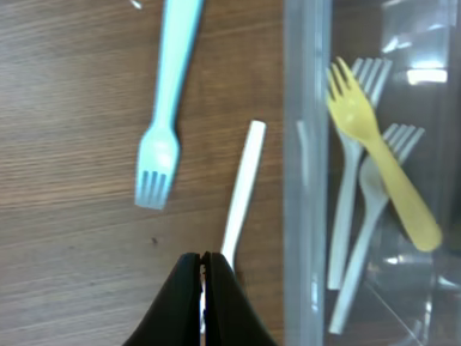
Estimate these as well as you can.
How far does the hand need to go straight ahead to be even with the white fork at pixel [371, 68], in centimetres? 18.0 centimetres.
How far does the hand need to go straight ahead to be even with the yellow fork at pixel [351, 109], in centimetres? 17.0 centimetres.
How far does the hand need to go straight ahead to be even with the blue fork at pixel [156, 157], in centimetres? 15.7 centimetres.
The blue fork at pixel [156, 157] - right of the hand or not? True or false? False.
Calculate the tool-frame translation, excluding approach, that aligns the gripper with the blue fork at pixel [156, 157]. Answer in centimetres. Left 3.3 centimetres, down 5.7 centimetres.
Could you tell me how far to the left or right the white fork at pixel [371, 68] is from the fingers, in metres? Right 0.111 metres.
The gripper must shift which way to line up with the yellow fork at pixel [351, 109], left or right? Right.
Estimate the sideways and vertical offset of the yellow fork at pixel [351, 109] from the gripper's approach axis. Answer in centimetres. Right 9.8 centimetres, down 2.8 centimetres.
